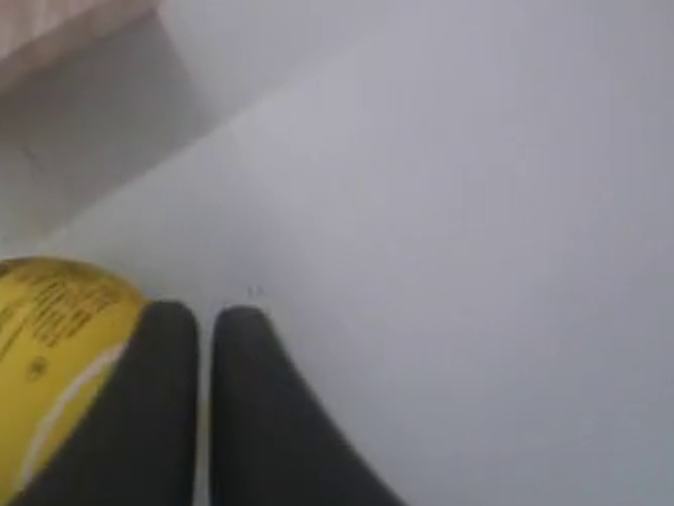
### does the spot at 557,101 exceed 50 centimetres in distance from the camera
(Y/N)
N.

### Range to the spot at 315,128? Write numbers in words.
Twenty-four centimetres.

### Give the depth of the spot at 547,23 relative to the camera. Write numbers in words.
Twenty-six centimetres.

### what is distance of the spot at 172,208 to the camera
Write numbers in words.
Twenty-three centimetres.

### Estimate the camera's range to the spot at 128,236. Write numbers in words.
Twenty-three centimetres.

